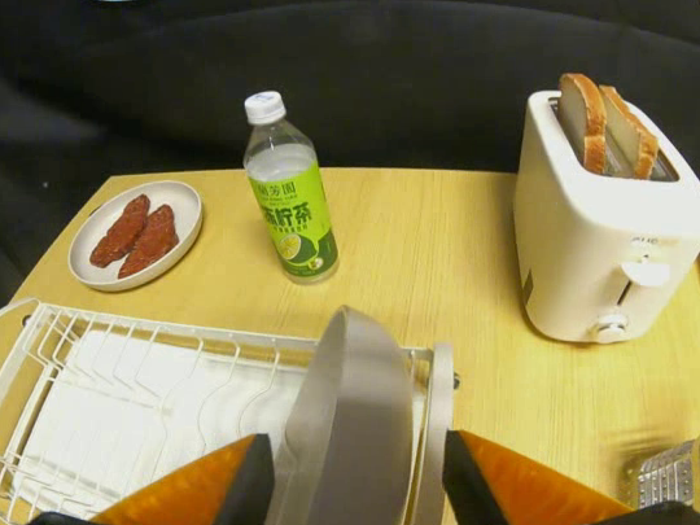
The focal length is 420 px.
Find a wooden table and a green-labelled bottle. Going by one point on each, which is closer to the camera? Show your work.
Wooden table: pixel (455, 243), depth: about 44.7 cm
Green-labelled bottle: pixel (291, 196), depth: about 33.8 cm
Depths: 33.8 < 44.7
Closer to the camera: green-labelled bottle
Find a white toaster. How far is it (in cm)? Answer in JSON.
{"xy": [608, 233], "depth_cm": 23.6}
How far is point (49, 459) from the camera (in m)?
0.30
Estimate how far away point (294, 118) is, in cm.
56.7
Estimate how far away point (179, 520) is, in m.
0.08
